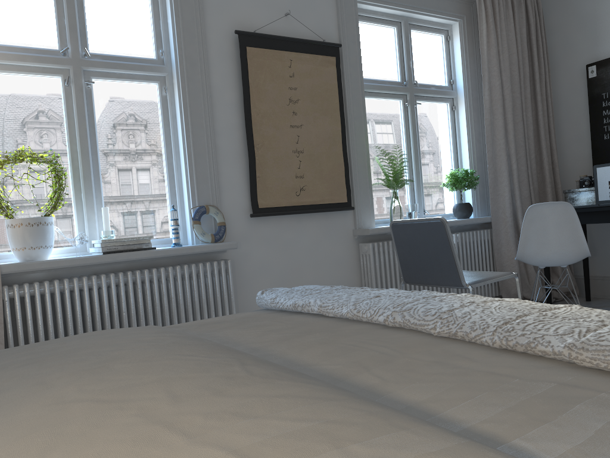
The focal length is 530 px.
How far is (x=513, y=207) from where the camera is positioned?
4.25 meters

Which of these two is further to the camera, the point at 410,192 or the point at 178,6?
the point at 410,192

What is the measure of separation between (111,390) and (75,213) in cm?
235

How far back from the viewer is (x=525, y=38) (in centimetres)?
436

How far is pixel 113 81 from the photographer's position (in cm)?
297

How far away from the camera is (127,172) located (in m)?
3.00

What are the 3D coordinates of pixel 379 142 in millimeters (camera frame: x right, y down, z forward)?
(559, -727, 3982)

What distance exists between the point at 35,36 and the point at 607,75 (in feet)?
13.3

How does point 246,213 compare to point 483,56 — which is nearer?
point 246,213

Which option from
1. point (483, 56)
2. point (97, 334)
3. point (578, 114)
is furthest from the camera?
point (578, 114)

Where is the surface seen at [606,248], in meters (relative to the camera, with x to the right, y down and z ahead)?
(2.47, 0.08, 4.33)

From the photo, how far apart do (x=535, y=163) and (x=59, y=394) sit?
4.34m

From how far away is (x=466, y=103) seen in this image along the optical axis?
14.2 feet

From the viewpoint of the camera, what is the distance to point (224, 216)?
3.18m

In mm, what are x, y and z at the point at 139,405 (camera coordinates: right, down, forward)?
(-208, 209, 664)

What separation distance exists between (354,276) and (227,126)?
1336 millimetres

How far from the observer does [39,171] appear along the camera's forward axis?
2.76m

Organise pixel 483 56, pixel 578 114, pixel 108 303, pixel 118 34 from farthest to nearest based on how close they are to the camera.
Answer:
1. pixel 578 114
2. pixel 483 56
3. pixel 118 34
4. pixel 108 303

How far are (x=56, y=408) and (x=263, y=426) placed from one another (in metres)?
0.29

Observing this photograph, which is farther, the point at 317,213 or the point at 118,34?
the point at 317,213

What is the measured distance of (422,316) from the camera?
1.14 metres

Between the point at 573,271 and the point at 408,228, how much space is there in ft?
8.25

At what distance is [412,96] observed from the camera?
410cm
